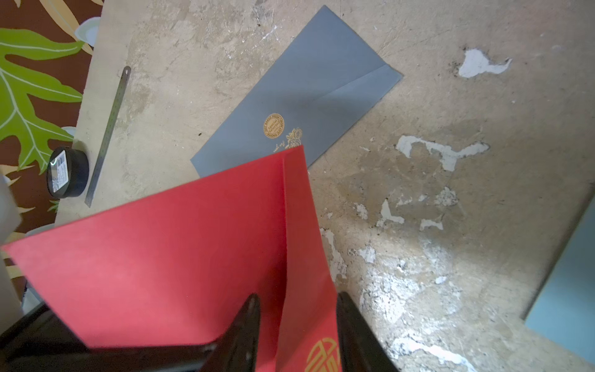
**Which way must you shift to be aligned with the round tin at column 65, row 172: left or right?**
left

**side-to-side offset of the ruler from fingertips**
left by 30.8 cm

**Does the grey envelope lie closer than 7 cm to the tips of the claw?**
no

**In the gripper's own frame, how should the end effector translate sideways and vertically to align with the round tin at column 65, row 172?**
left by 37.5 cm; down by 4.5 cm

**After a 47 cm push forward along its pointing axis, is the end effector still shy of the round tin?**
no

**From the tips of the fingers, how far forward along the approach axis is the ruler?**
27.1 cm

